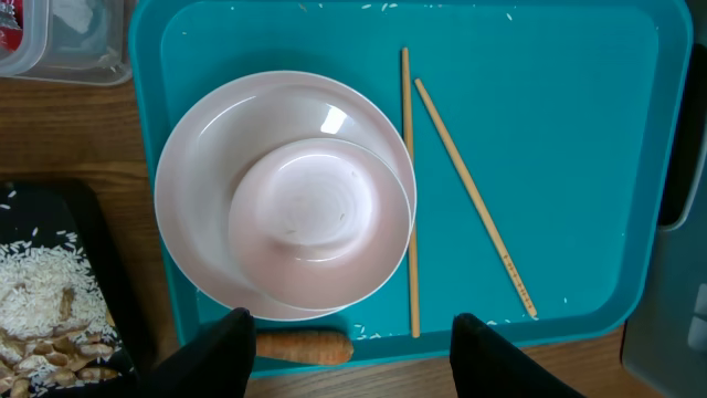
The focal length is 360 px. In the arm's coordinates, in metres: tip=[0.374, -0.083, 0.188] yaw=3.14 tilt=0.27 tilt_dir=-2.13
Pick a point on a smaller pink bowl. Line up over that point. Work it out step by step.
Smaller pink bowl: at (315, 222)
Going straight down, the gripper lands at: (318, 188)
Error right in the picture ≈ -0.003 m
Error up in the picture ≈ -0.027 m
Picture right, in the arm's axes = (cos(yaw), sin(yaw)) = (cos(3.14), sin(3.14)) = (-1.000, 0.002)
Picture up, in the arm's axes = (-sin(yaw), cos(yaw)) = (-0.002, -1.000)
Move = error right * picture right + error up * picture up = -0.003 * (-1.000, 0.002) + (-0.027) * (-0.002, -1.000) = (0.003, 0.027) m
Target = tip + move = (0.374, -0.083) + (0.003, 0.027) = (0.377, -0.056) m
Length of the move = sqrt(0.003^2 + 0.027^2) = 0.027 m
Already lined up (within 0.02 m)? 0.027 >= 0.02, so no
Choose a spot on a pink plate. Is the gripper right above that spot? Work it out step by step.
Pink plate: at (193, 199)
Going straight down, the gripper lands at: (318, 188)
Error right in the picture ≈ -0.089 m
Error up in the picture ≈ -0.004 m
Picture right, in the arm's axes = (cos(yaw), sin(yaw)) = (cos(3.14), sin(3.14)) = (-1.000, 0.002)
Picture up, in the arm's axes = (-sin(yaw), cos(yaw)) = (-0.002, -1.000)
Move = error right * picture right + error up * picture up = -0.089 * (-1.000, 0.002) + (-0.004) * (-0.002, -1.000) = (0.089, 0.004) m
Target = tip + move = (0.374, -0.083) + (0.089, 0.004) = (0.463, -0.079) m
Length of the move = sqrt(0.089^2 + 0.004^2) = 0.089 m
Lined up (within 0.02 m)? 0.089 >= 0.02, so no
